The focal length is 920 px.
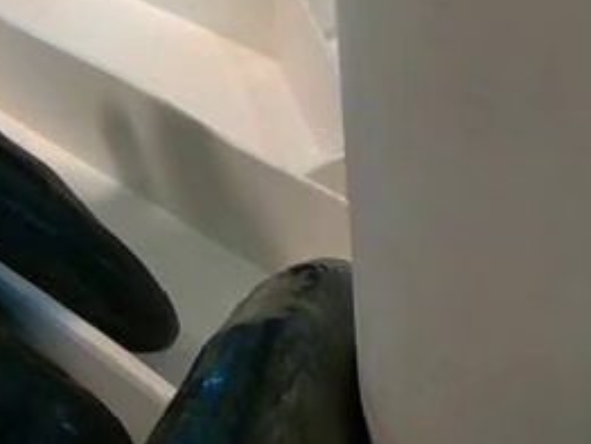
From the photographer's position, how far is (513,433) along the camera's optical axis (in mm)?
66

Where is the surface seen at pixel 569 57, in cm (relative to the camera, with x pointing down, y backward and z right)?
(-1.0, -5.2, 1.6)

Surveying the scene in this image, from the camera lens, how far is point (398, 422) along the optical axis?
7.1cm

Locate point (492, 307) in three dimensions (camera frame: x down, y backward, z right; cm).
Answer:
(0.6, -6.1, 1.3)

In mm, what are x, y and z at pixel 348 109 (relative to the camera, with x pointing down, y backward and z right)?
(-8, -64, 4)

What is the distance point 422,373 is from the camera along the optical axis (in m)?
0.067

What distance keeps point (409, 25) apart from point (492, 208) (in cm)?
1.3

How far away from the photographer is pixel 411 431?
0.232 ft

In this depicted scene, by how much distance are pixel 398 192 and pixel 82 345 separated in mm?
115

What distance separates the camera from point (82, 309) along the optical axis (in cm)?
18.0

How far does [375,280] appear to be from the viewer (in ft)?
0.219

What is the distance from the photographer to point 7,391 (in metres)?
0.141

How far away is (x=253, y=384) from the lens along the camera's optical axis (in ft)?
0.229

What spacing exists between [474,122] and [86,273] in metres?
0.134

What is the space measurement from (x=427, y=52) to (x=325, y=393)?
0.095 feet

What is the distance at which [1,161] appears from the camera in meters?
0.174

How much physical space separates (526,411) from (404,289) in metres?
0.013
